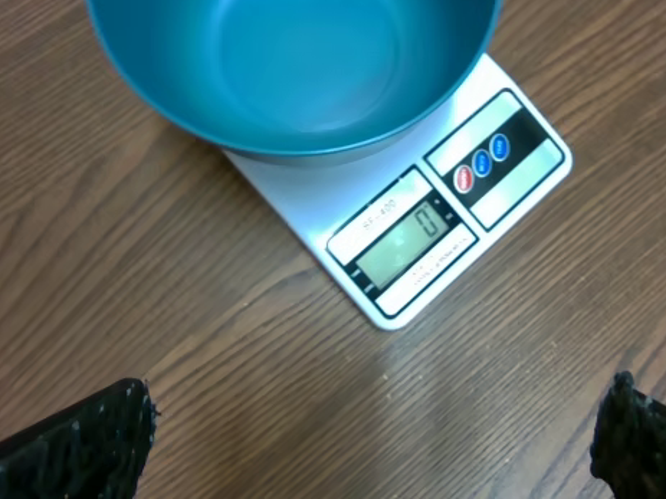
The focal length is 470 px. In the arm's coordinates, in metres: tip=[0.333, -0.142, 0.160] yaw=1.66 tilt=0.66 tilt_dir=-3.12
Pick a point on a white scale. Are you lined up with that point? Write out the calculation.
White scale: pixel (397, 216)
Where the gripper would land, going straight down: (364, 363)
Error right in the picture ~ 0.017 m
Error up in the picture ~ 0.079 m
Picture right, in the arm's axes = (cos(yaw), sin(yaw)) = (cos(1.66), sin(1.66)) = (-0.089, 0.996)
Picture up, in the arm's axes = (-sin(yaw), cos(yaw)) = (-0.996, -0.089)
Move = error right * picture right + error up * picture up = 0.017 * (-0.089, 0.996) + 0.079 * (-0.996, -0.089) = (-0.080, 0.010) m
New position = tip + move = (0.333, -0.142) + (-0.080, 0.010) = (0.253, -0.132) m
Distance to move = sqrt((-0.080)**2 + 0.010**2) = 0.081 m
Lined up (within 0.02 m)? 0.081 >= 0.02, so no
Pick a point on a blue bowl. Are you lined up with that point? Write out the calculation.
Blue bowl: pixel (295, 68)
Where the gripper would land, going straight down: (364, 363)
Error right in the picture ~ -0.039 m
Error up in the picture ~ 0.152 m
Picture right, in the arm's axes = (cos(yaw), sin(yaw)) = (cos(1.66), sin(1.66)) = (-0.089, 0.996)
Picture up, in the arm's axes = (-sin(yaw), cos(yaw)) = (-0.996, -0.089)
Move = error right * picture right + error up * picture up = -0.039 * (-0.089, 0.996) + 0.152 * (-0.996, -0.089) = (-0.148, -0.052) m
New position = tip + move = (0.333, -0.142) + (-0.148, -0.052) = (0.185, -0.194) m
Distance to move = sqrt((-0.148)**2 + (-0.052)**2) = 0.157 m
Lined up (within 0.02 m)? 0.157 >= 0.02, so no
